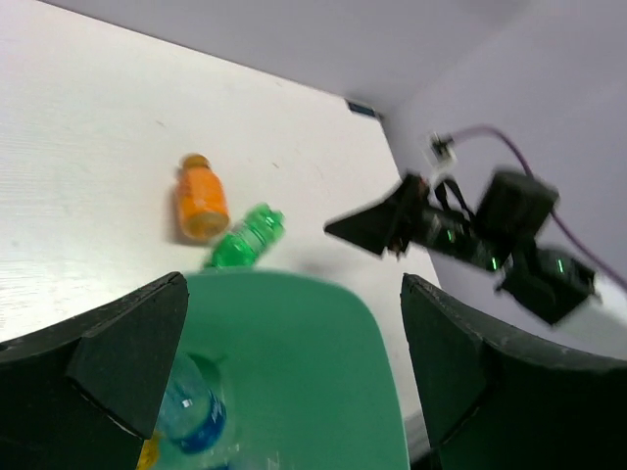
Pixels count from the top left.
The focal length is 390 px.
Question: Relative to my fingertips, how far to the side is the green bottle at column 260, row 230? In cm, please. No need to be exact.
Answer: Left by 6cm.

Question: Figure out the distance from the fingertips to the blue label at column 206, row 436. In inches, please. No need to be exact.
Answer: 11in.

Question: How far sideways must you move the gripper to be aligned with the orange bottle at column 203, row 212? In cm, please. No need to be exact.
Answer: Left by 12cm.

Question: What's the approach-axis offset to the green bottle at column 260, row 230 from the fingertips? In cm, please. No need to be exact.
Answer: 27cm.

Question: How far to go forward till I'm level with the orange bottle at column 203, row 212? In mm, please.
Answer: 245mm.

